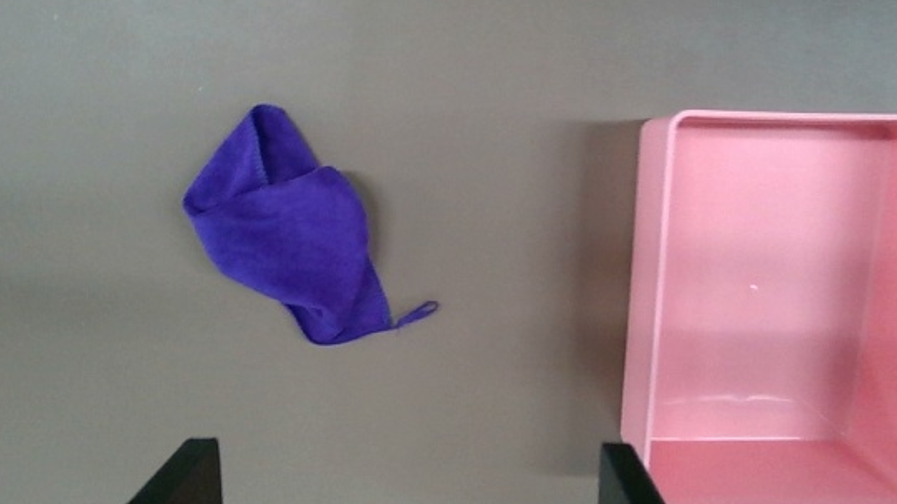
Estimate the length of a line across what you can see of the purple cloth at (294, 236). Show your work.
True size ≈ 21.0 cm
Endpoints: (215, 152), (383, 329)
Size in the image = √((383 − 215)² + (329 − 152)²) = 244 px
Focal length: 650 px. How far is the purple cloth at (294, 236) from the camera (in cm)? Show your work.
Distance = focal length × true size / size in the image = 650 × 21.0 / 244 = 55.9 cm
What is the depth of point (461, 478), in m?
0.615
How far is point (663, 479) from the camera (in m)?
0.550
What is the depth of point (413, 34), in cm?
53.5
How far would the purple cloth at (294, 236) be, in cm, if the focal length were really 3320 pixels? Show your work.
Distance = focal length × true size / size in the image = 3320 × 21.0 / 244 = 285.7 cm
